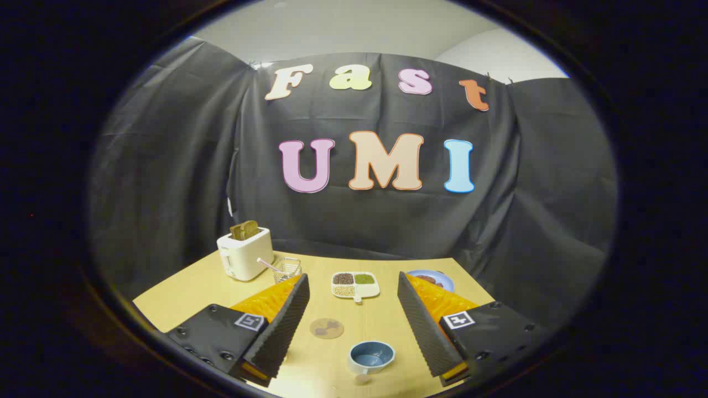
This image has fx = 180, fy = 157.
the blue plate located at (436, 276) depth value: 567 millimeters
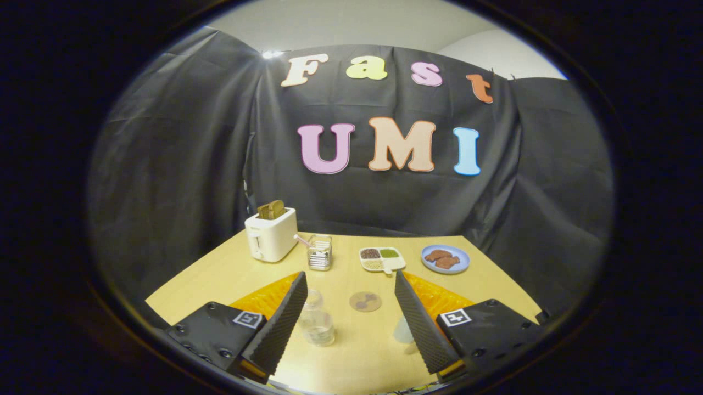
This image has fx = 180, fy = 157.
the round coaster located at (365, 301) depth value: 400 millimeters
